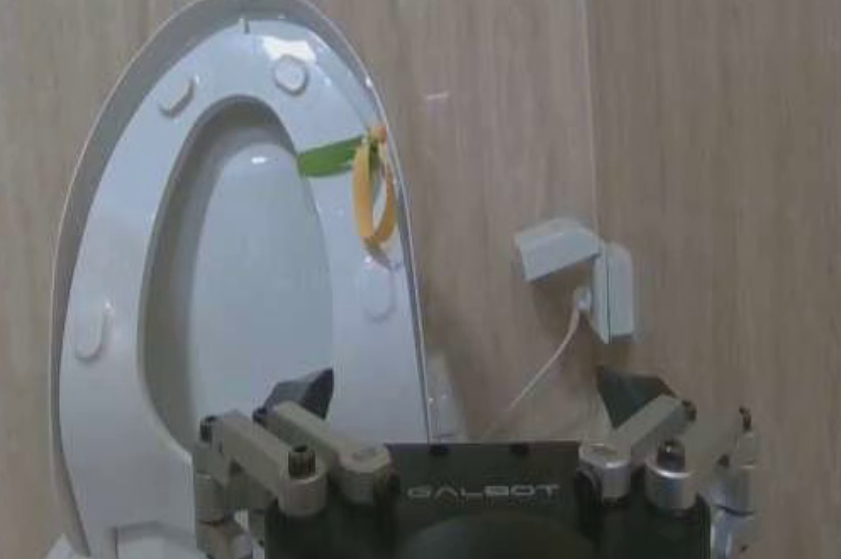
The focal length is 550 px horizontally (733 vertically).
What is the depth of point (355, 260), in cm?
55.8
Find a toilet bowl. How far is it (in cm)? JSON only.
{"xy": [221, 276], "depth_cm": 62.1}
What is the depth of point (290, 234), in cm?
62.2
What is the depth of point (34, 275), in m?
0.91
